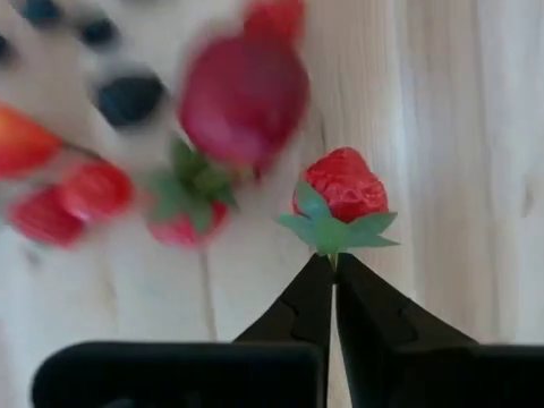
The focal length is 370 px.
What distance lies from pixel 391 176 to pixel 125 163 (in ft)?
0.37

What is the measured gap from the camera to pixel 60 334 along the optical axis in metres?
0.17

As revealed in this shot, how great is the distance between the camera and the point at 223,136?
123mm

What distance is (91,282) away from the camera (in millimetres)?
169

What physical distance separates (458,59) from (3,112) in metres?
0.18

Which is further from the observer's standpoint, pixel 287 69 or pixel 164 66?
pixel 164 66

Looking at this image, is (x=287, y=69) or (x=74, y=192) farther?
(x=74, y=192)

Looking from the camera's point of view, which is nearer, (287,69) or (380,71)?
(287,69)

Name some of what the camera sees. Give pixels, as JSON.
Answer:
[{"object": "strawberry", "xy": [340, 194]}]

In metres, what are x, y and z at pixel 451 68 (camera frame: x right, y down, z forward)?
(0.074, -0.056, 0.147)

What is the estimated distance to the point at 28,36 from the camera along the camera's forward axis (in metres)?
0.17

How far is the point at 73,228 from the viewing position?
157mm

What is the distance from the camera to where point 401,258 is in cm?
15.4

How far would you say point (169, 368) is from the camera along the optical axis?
0.04 m

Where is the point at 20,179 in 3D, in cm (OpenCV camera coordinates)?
(-10.9, -1.1, 16.9)

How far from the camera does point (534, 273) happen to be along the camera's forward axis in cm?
14.8

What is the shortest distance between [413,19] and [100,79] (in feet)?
0.44

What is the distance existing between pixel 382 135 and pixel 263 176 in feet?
0.17
